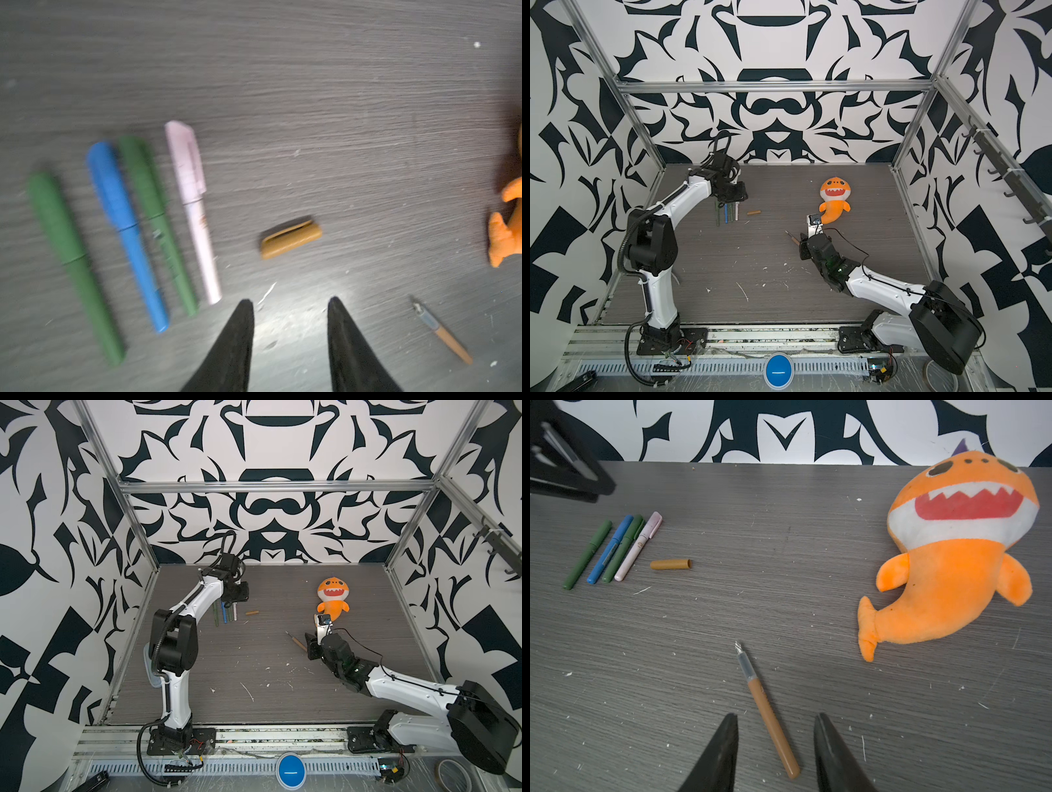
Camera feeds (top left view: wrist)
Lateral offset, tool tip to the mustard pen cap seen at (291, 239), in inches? 0.2 to the right
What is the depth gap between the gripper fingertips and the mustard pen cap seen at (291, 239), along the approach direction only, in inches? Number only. 3.7
